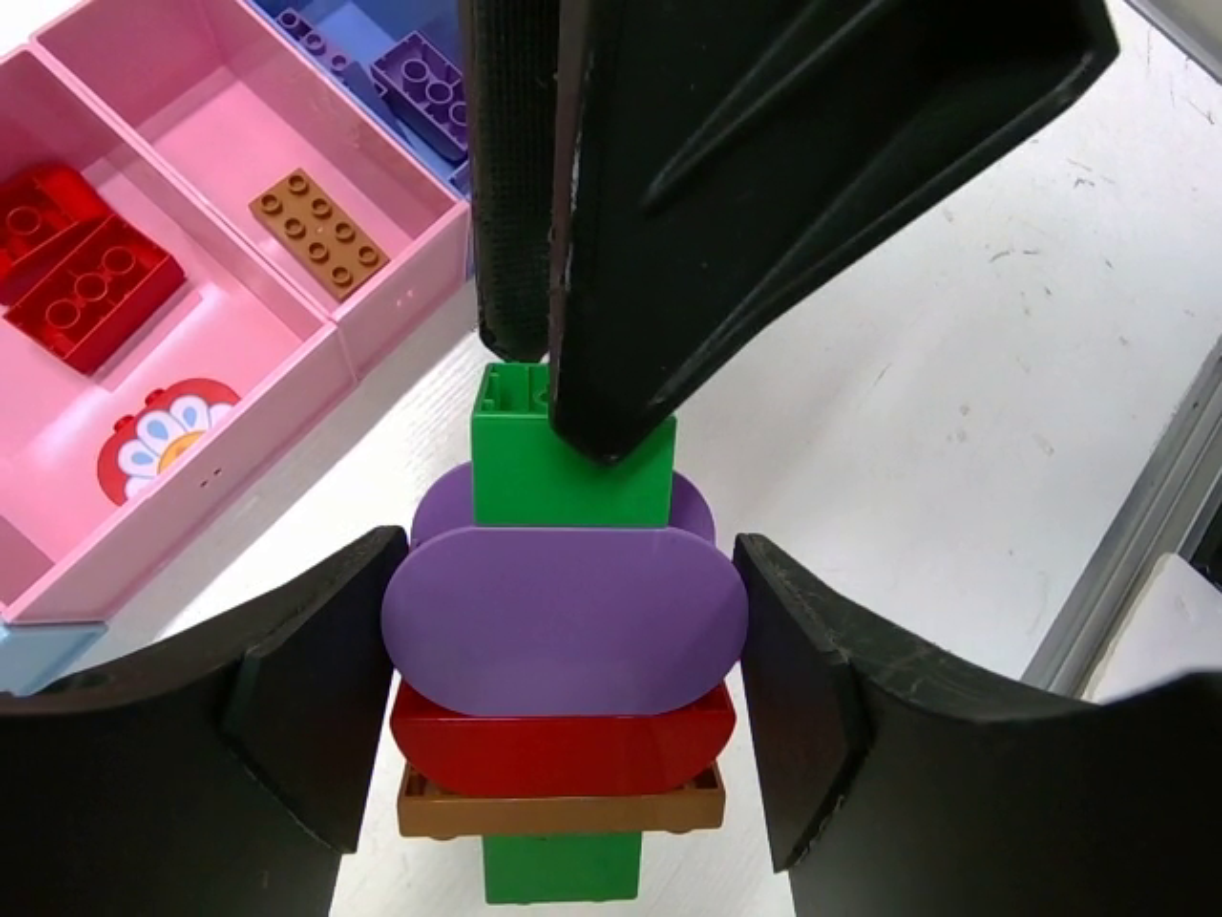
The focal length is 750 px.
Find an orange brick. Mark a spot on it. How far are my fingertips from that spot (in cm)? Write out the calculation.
Where the fingertips would meet: pixel (569, 550), depth ≈ 14.9 cm
Orange brick: pixel (317, 226), depth ≈ 35.7 cm
Ahead = object depth − fingertip depth = 35.7 − 14.9 = 20.8 cm
Right of the fingertips ≈ -12.8 cm
Down from the fingertips ≈ -13.1 cm
Straight-line distance = √(ahead² + right² + down²) = √(20.8² + (-12.8)² + (-13.1)²) = 27.7 cm
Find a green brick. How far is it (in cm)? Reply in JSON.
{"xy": [573, 469], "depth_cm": 11.8}
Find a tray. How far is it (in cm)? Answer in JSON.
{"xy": [405, 287], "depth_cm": 31.8}
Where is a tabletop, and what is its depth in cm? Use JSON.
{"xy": [917, 440], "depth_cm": 40.9}
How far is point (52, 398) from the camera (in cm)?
32.9
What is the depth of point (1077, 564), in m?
0.413
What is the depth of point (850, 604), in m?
0.104
